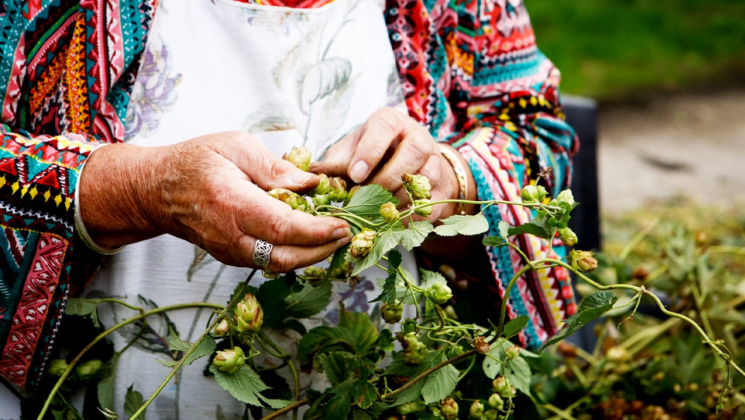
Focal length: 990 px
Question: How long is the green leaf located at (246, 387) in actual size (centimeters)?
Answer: 5.0 centimetres

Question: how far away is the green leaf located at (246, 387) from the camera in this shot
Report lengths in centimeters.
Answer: 58.4 centimetres

